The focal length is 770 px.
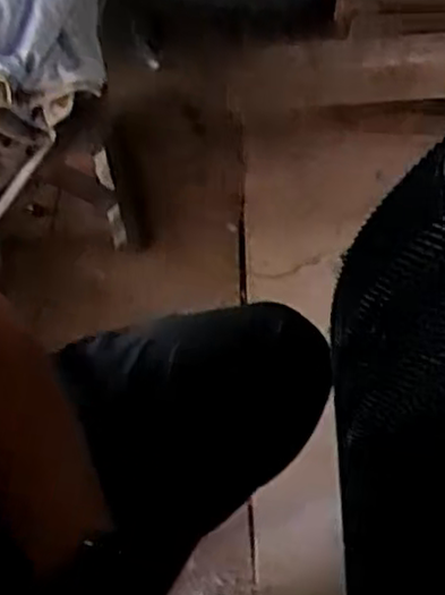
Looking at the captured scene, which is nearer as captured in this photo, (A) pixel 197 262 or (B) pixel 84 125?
(B) pixel 84 125

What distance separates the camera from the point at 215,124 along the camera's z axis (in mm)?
1327

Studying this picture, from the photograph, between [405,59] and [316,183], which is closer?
[405,59]

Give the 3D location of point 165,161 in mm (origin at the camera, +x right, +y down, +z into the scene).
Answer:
(-89, -217, 1261)

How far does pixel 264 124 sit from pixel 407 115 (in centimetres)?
23.2

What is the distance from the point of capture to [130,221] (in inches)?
49.65

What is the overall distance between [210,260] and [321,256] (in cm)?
17.7

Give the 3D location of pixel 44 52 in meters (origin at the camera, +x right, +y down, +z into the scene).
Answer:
(-0.205, -0.282, 0.925)

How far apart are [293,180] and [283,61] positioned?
19.4 cm

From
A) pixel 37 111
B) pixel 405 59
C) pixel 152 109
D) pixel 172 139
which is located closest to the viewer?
pixel 37 111

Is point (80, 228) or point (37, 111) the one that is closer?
point (37, 111)

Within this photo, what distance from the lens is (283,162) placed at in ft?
4.285

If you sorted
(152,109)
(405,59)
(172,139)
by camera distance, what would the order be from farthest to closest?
(152,109) > (172,139) > (405,59)

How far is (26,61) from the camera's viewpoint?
34.56 inches

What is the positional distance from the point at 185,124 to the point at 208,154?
138 mm

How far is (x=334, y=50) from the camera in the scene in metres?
1.178

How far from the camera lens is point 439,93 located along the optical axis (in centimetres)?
119.3

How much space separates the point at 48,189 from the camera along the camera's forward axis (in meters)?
1.229

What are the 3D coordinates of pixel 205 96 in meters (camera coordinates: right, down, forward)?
(-0.027, -0.339, 1.334)

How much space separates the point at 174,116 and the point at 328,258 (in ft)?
1.390

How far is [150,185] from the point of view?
1257 mm

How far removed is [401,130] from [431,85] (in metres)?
0.089

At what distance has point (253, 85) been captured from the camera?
1271 millimetres
